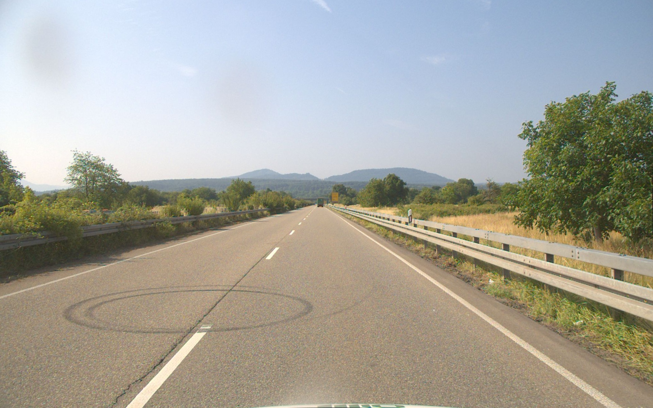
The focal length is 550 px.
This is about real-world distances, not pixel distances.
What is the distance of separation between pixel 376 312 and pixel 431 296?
1.58 meters

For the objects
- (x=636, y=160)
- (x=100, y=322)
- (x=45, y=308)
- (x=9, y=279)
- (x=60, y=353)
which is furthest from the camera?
(x=636, y=160)

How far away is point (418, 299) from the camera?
8.86 meters

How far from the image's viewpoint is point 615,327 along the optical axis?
21.4ft

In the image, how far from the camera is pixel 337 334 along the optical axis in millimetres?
6594

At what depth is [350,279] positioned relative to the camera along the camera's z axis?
36.1 feet

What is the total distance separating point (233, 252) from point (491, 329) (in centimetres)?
1119

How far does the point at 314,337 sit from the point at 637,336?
143 inches

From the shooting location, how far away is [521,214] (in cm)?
2759

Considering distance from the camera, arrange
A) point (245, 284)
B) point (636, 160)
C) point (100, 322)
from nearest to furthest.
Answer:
point (100, 322) < point (245, 284) < point (636, 160)

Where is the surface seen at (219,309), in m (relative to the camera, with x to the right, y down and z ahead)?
(-1.62, 1.49, 7.93)

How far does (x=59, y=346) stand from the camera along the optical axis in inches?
234

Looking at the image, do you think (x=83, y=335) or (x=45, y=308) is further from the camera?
(x=45, y=308)

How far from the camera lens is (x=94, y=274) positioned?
38.8 feet

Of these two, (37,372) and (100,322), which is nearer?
(37,372)

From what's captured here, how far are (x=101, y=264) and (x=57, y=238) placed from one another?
5.72ft

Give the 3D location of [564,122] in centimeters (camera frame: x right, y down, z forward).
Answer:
(961, -308, 2274)

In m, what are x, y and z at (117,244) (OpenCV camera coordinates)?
(-7.21, 1.41, 18.45)

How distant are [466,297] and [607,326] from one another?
2627 millimetres

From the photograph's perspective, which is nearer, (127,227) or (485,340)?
(485,340)

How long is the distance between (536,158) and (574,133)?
1.85 metres

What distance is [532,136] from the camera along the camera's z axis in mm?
24694

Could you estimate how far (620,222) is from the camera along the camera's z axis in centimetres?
2016
